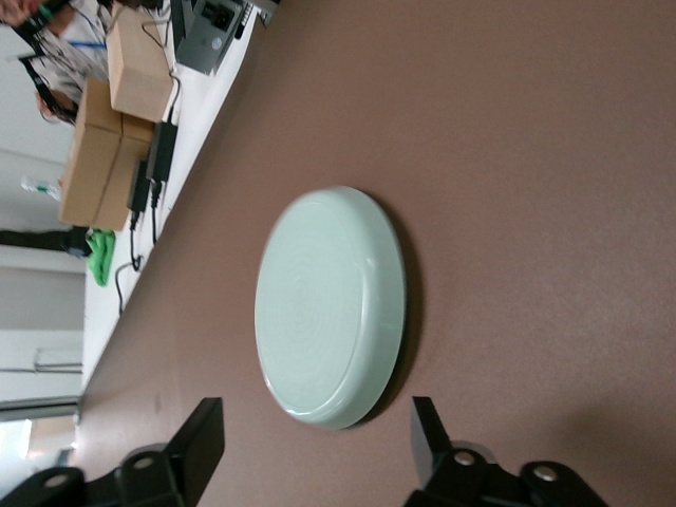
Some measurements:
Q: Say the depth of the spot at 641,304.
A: 163 mm
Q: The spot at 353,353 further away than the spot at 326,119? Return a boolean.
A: false
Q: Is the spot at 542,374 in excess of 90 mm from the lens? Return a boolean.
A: true
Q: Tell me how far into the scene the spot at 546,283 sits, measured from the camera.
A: 193 mm
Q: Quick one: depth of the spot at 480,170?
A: 230 mm
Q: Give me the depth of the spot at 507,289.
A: 208 mm
